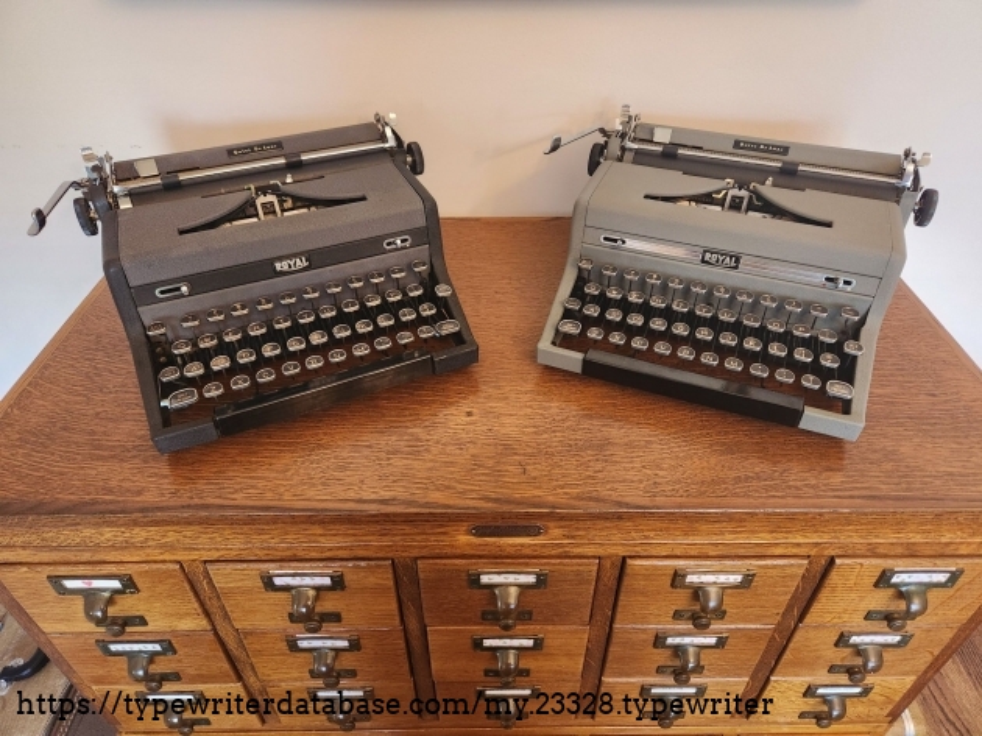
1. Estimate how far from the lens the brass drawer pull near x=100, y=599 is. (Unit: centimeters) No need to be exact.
68 cm
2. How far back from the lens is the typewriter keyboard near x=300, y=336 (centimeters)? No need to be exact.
73 cm
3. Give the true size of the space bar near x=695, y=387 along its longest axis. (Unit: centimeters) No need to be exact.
18 cm
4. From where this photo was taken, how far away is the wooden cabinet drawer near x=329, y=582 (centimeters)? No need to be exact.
69 cm
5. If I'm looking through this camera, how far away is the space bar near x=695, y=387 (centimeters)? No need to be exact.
69 cm
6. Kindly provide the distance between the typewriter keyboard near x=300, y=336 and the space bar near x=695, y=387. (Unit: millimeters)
331 mm
